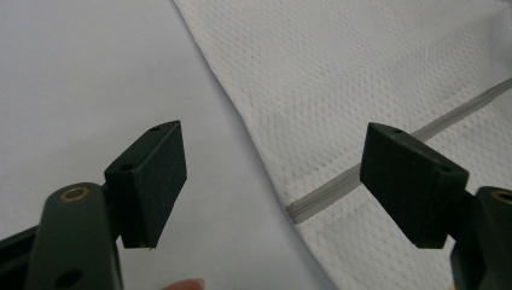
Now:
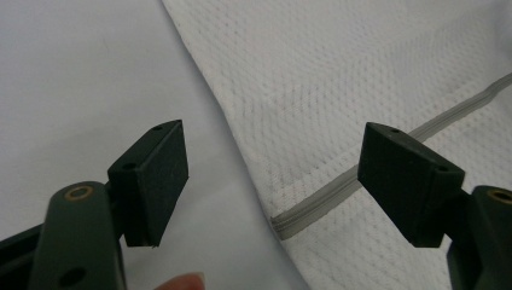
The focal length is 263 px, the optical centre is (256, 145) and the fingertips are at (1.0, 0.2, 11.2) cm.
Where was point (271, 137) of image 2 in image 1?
[284, 141]
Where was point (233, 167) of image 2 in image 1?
[253, 165]
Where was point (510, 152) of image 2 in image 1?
[508, 151]
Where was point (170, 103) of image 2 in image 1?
[200, 116]
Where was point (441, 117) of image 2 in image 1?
[439, 121]
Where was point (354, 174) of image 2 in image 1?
[357, 172]
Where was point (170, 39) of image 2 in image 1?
[200, 65]
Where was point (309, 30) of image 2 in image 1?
[314, 51]
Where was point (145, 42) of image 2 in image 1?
[180, 69]
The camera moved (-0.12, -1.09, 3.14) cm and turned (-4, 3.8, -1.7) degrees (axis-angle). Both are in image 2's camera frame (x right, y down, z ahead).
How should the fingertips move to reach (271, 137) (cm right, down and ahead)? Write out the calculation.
In image 1: (284, 141)
Lens distortion: small
Without the rotation = (284, 141) rotated by (4, -3.8, 1.7) degrees = (267, 123)
Parallax in y = 123 - 137 = -14 px
Pixels from centre = 123 - 145 = -22 px
Depth = (focal length × move down - pixels from centre × move ahead) / parallax = (263 × (-1.09) - (-22) × 3.14) / (-14) = (-286.67 - (-69.08)) / (-14) = -217.59 / (-14) = 15.5 cm
Right of the camera = (x - centre x) × depth / focal length = (271 - 256) × 15.5 / 263 = 0.9 cm
Down from the camera = (y - centre y) × depth / focal length = (137 - 145) × 15.5 / 263 = -0.5 cm
From the fingertips = (right, down, depth) - fingertips = (0.9, -0.5, 15.5) - (1.0, 0.2, 11.2) = (-0.1, -0.7, 4.3) cm
Would the fingertips close on that exact spot? no
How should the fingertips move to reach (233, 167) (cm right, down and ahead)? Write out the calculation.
In image 1: (253, 165)
Lens distortion: small
Without the rotation = (253, 165) rotated by (4, -3.8, 1.7) degrees = (235, 146)
Parallax in y = 146 - 167 = -21 px
Pixels from centre = 146 - 145 = 1 px
Depth = (focal length × move down - pixels from centre × move ahead) / parallax = (263 × (-1.09) - 1 × 3.14) / (-21) = (-286.67 - 3.14) / (-21) = -289.81 / (-21) = 13.8 cm
Right of the camera = (x - centre x) × depth / focal length = (233 - 256) × 13.8 / 263 = -1.2 cm
Down from the camera = (y - centre y) × depth / focal length = (167 - 145) × 13.8 / 263 = 1.2 cm
From the fingertips = (right, down, depth) - fingertips = (-1.2, 1.2, 13.8) - (1.0, 0.2, 11.2) = (-2.2, 1.0, 2.6) cm
Would the fingertips close on that exact spot? no
